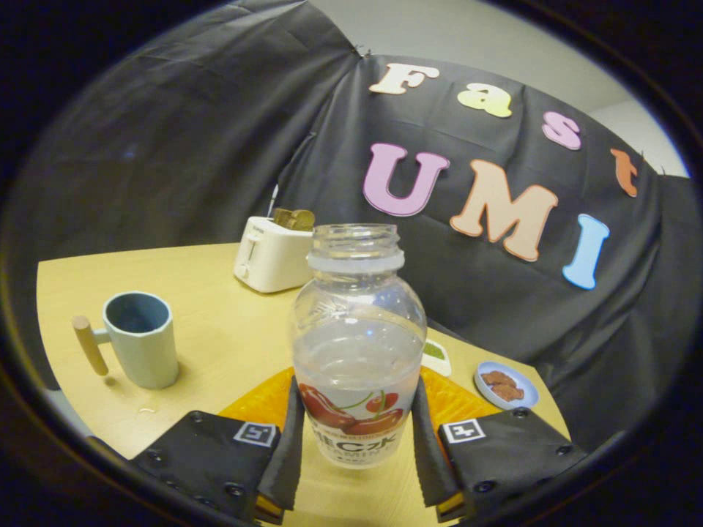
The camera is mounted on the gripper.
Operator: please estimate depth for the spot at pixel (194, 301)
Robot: 39.2 centimetres
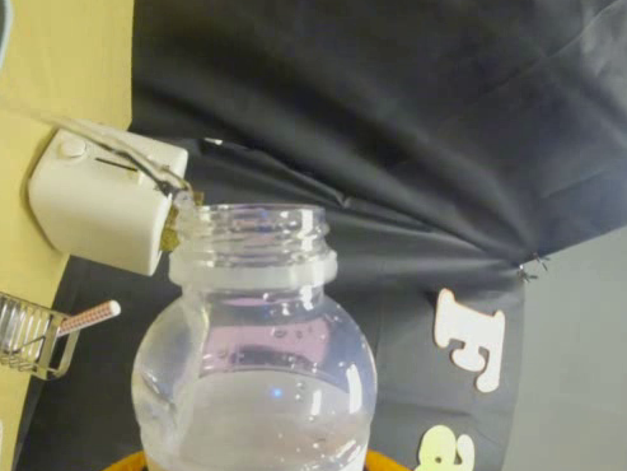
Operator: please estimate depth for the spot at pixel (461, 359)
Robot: 116.8 centimetres
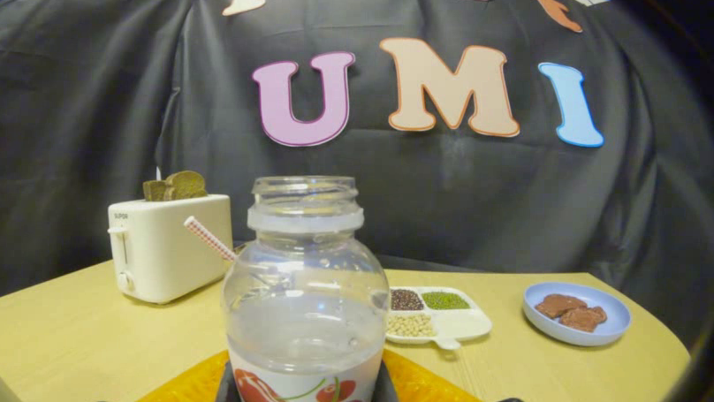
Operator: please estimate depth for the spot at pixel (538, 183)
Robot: 65.1 centimetres
